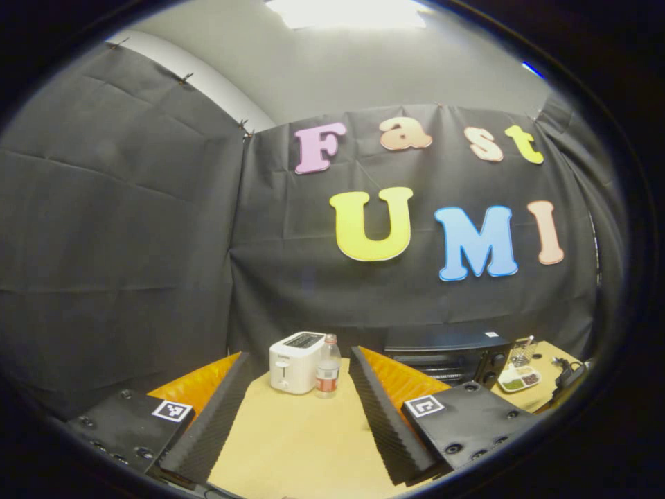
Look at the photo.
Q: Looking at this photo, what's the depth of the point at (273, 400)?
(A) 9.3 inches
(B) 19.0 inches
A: B
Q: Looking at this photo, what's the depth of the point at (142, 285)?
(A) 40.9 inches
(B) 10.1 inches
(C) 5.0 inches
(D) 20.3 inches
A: D
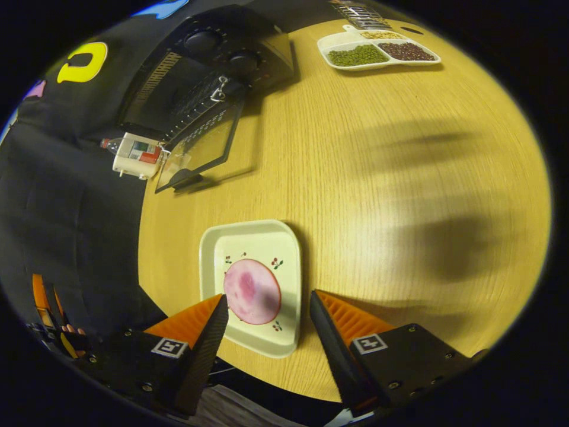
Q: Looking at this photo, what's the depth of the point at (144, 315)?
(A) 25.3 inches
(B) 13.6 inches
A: A
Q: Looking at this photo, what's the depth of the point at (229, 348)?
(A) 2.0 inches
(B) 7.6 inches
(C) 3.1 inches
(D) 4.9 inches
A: B
